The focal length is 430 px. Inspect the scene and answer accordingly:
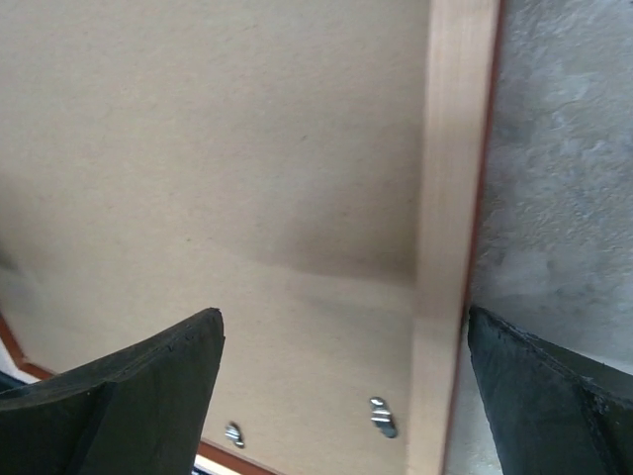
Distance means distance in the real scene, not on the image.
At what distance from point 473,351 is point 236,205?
103 millimetres

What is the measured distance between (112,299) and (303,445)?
136 millimetres

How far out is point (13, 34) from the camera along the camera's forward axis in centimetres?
19.3

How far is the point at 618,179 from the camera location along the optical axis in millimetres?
106

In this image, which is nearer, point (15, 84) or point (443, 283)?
point (443, 283)

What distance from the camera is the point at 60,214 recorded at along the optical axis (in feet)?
0.787

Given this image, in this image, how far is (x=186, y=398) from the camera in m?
0.116

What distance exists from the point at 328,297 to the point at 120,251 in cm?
12.2

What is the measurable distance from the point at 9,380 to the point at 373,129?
1.437 feet

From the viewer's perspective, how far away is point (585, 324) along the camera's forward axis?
12.8 cm

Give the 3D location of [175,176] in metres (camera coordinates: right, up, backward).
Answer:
(-0.058, 0.025, -0.183)

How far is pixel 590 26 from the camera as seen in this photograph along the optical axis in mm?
95

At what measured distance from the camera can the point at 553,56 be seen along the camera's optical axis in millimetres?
101

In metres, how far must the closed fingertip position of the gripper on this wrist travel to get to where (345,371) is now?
0.048

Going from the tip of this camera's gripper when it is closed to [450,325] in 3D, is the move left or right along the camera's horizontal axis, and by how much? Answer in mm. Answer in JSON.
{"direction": "right", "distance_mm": 36}

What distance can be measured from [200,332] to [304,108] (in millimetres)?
76

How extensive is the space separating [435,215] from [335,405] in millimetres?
114

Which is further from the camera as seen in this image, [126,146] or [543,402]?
[126,146]

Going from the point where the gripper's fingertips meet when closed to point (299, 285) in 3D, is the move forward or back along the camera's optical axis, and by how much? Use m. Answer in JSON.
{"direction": "forward", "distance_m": 0.028}

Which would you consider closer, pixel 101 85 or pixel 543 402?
pixel 543 402

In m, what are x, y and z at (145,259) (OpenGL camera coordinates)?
(-0.085, -0.011, -0.221)

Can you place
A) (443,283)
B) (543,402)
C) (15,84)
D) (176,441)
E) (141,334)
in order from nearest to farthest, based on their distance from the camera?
(543,402) → (176,441) → (443,283) → (15,84) → (141,334)

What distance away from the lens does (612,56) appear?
0.313 feet

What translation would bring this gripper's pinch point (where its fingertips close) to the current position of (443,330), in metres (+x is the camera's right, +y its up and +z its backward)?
(0.034, -0.004, 0.002)

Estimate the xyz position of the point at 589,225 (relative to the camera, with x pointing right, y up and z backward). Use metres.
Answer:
(0.077, 0.004, -0.114)

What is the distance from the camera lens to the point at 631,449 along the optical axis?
0.059m

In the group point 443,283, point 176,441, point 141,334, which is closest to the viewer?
point 176,441
